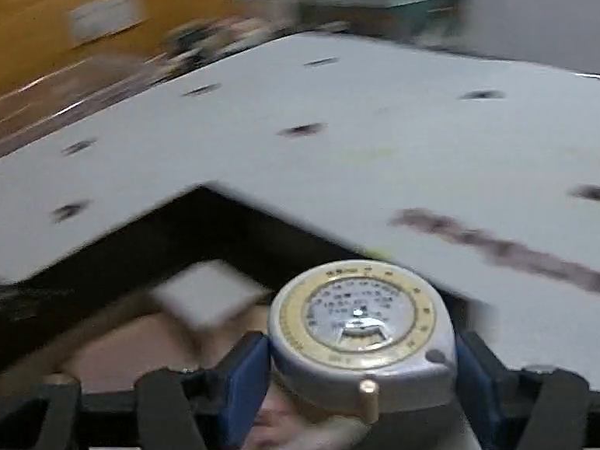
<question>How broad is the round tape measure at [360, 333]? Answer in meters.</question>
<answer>0.040 meters, roughly.</answer>
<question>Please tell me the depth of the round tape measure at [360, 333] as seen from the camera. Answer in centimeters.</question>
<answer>Around 12.8 centimeters.</answer>
